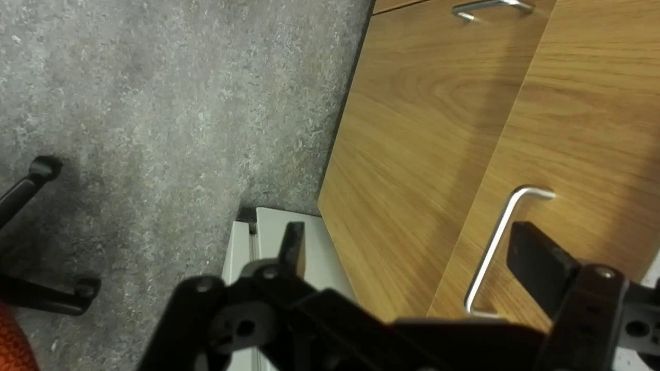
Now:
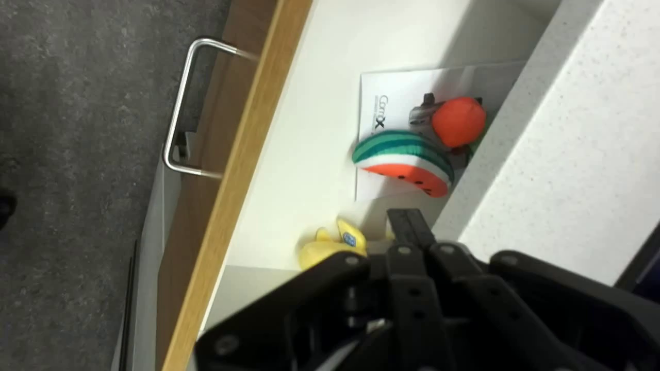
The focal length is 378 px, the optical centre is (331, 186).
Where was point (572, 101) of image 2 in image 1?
out of view
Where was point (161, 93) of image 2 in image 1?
[234, 171]
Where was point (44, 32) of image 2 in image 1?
[132, 124]
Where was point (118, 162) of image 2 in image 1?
[193, 241]
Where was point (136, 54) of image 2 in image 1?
[211, 136]
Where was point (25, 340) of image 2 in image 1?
out of view
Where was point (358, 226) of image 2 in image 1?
hidden
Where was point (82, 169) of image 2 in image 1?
[160, 249]
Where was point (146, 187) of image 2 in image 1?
[218, 265]
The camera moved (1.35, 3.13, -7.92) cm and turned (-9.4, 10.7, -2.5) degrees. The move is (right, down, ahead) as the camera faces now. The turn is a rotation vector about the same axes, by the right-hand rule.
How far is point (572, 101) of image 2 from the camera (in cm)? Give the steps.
Match in image 1: out of view, so can't triangulate
Estimated depth ≈ 27.0 cm
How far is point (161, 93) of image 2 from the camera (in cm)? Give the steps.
Match in image 1: (234, 171)
Lens distortion: small
Without the rotation = (234, 171) rotated by (9.4, -10.7, 2.5) degrees = (153, 98)
Shift in x = 153 - 161 = -8 px, too small to triangulate
Estimated depth ≈ 101.0 cm
